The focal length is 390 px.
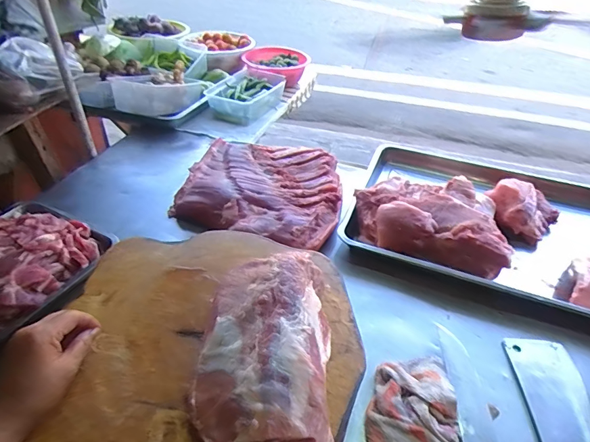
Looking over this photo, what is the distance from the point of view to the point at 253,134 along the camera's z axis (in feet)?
3.75

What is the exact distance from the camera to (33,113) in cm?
83.6

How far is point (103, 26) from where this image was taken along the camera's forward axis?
1.44 m

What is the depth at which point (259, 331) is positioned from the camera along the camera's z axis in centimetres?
42.0

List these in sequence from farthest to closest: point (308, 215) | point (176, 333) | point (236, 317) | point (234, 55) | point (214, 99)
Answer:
point (234, 55), point (214, 99), point (308, 215), point (176, 333), point (236, 317)

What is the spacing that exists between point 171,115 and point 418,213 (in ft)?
2.37

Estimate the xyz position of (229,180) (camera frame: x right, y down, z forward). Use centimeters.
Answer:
(-13.9, -8.5, 83.1)

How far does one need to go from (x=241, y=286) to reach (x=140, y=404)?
0.17 meters

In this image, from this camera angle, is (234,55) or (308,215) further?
(234,55)

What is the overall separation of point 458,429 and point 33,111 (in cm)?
96.5

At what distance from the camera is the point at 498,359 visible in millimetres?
594

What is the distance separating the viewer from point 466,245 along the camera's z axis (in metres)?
0.69

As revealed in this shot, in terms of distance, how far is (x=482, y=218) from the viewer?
28.24 inches

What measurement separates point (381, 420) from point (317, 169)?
530mm

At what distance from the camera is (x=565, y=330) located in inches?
26.06

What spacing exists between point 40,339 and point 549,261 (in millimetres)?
839

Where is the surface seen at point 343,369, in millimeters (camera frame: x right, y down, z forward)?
(58, 178, 473)

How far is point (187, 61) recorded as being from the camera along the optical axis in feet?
4.23

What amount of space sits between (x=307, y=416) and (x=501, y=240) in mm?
496

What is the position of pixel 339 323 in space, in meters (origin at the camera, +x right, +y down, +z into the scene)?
(0.059, 0.136, 0.524)

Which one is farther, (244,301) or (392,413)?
(392,413)

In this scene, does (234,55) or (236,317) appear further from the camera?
(234,55)

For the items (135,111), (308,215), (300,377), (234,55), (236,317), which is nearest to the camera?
(300,377)
